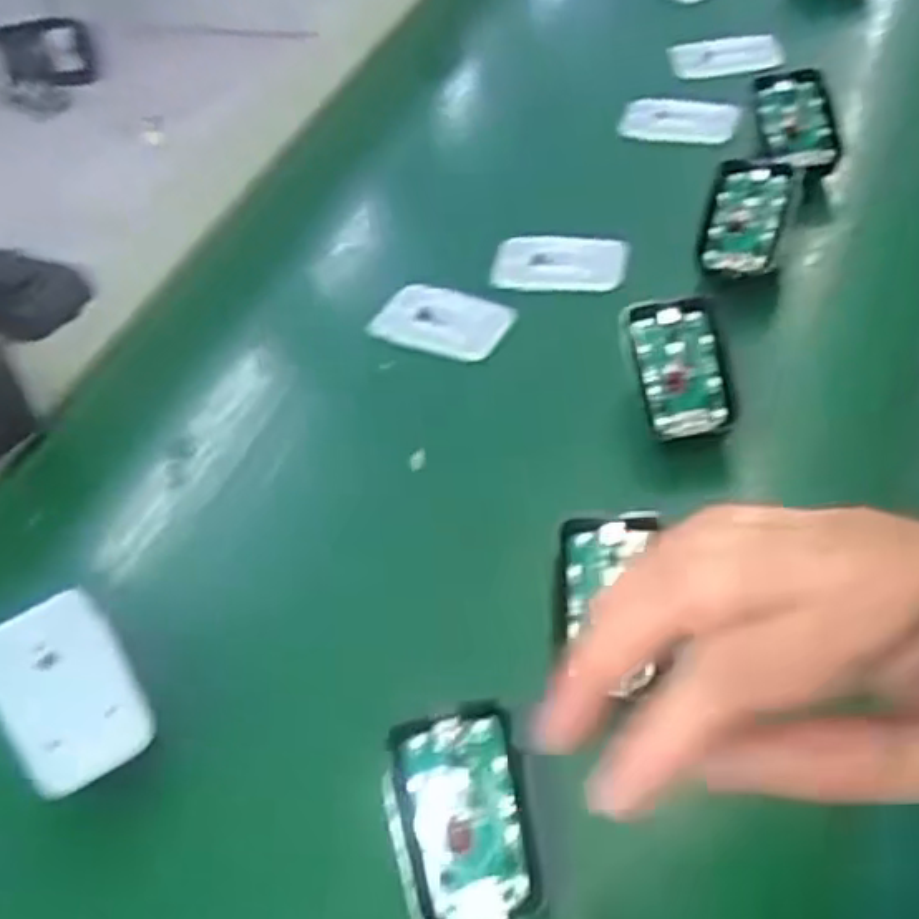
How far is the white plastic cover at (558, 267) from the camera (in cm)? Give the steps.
Endpoints: (492, 264), (627, 264)
Actual size ~ 7.4 cm
Size in the image = 627 - 492 = 135 px
Focal length ~ 990 px
Depth = focal length * actual size / size in the image = 990 * 7.4 / 135 = 54.3 cm
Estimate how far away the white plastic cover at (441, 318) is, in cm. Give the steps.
Endpoints: (382, 307), (503, 338)
Actual size ~ 6.5 cm
Size in the image = sqrt((503 - 382)**2 + (338 - 307)**2) = 125 px
Depth = focal length * actual size / size in the image = 990 * 6.5 / 125 = 51.5 cm
